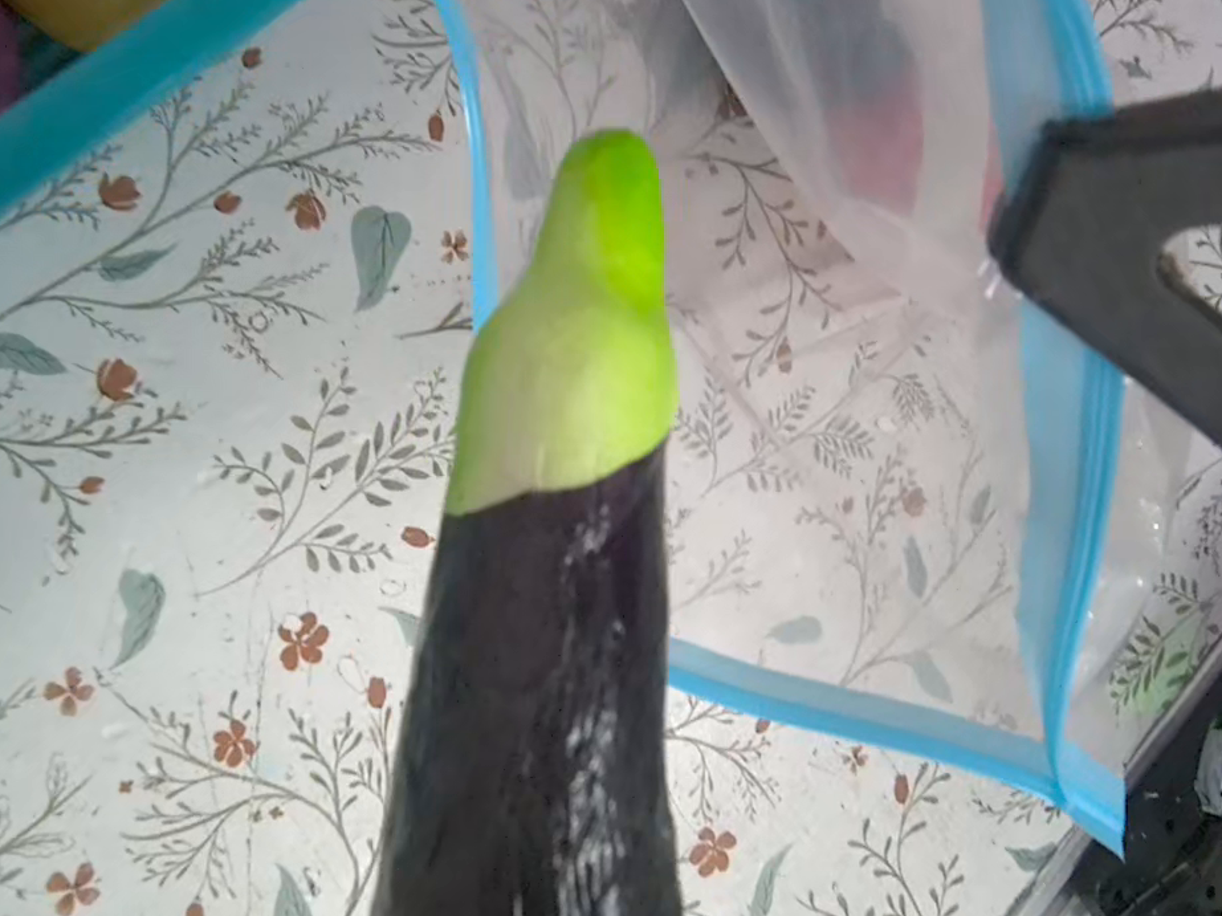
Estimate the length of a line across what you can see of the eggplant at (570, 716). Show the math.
Real span ~ 2.5 cm
Edges: (407, 711), (663, 720)
Span in pixels = sqrt((663 - 407)**2 + (720 - 711)**2) = 256 px
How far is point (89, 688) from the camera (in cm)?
26.7
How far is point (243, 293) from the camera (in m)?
0.283
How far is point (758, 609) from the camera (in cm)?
34.0
